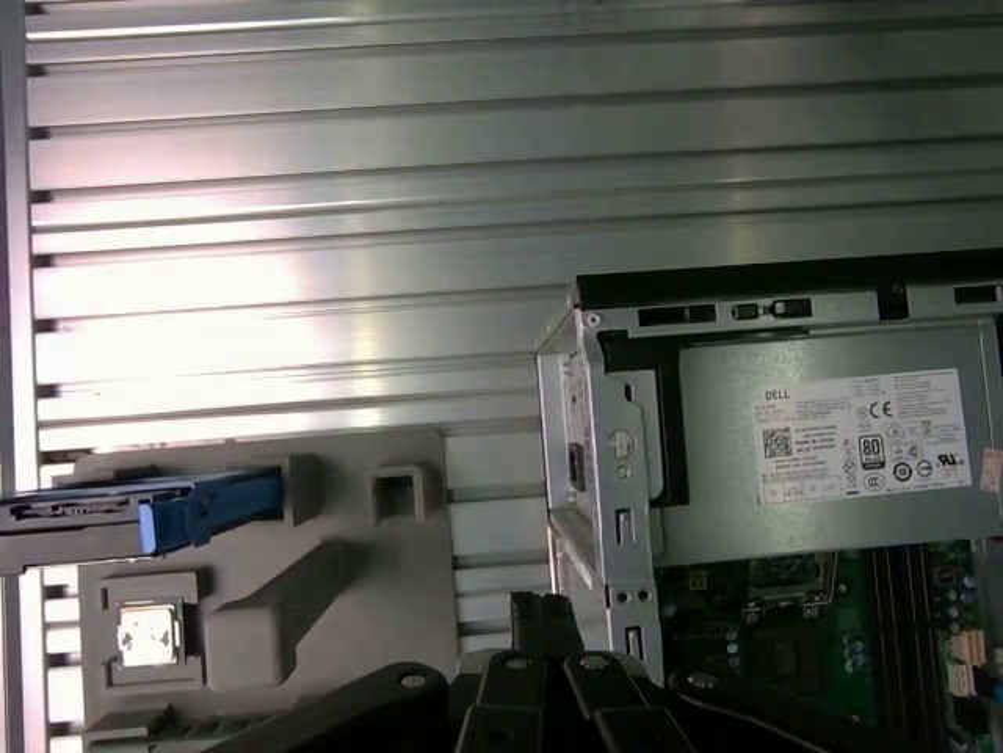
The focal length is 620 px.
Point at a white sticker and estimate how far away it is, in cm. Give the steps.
Location: (862, 435)
Endpoints: (755, 447), (964, 427)
Apparent size = √((964 - 755)² + (447 - 427)²) = 210 px
True size ≈ 7.7 cm
Distance = focal length × true size / apparent size = 620 × 7.7 / 210 = 22.7 cm
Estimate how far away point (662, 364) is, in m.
0.209
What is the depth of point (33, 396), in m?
0.368
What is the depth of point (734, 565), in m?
0.349
